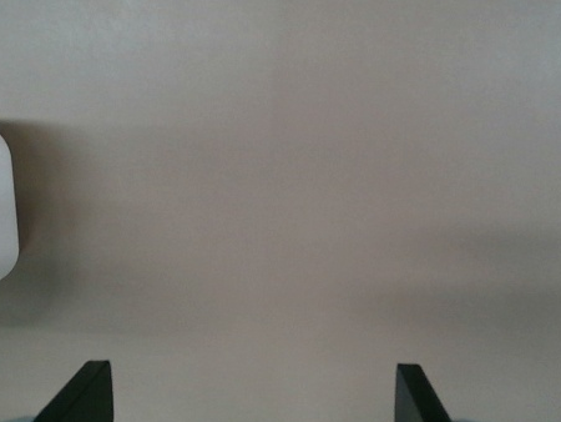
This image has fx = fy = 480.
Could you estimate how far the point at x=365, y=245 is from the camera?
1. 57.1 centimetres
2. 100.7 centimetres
1. 57.1 centimetres
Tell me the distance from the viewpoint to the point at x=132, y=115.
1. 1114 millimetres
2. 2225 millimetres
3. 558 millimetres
3. 558 millimetres
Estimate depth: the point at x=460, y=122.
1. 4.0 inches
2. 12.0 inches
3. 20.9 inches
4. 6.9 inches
3. 20.9 inches
